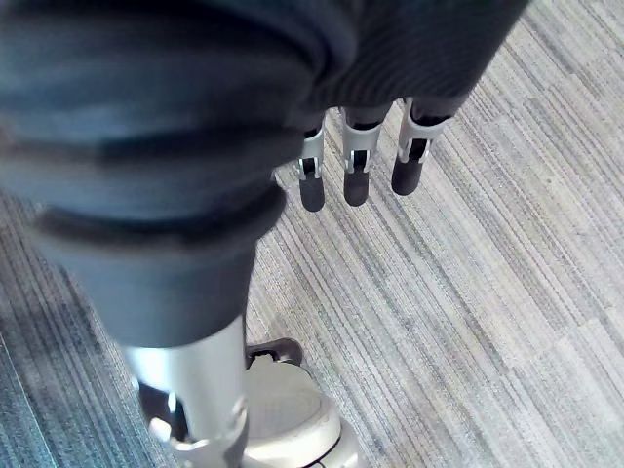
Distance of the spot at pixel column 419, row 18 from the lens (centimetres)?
6.3
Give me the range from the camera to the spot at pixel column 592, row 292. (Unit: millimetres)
499
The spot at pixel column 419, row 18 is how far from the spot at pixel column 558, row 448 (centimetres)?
67.0
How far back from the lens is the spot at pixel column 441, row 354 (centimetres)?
49.9
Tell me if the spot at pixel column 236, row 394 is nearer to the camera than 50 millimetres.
no
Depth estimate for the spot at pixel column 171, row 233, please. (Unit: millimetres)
61
